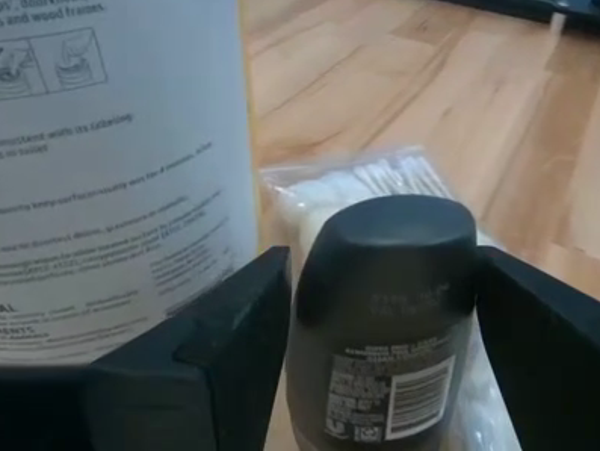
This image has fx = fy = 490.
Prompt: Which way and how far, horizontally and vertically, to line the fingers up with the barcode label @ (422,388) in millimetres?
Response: 5 mm right, then 17 mm down

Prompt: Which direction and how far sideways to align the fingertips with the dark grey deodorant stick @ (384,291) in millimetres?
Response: 3 mm left

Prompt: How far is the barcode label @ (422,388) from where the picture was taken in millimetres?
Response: about 98 mm

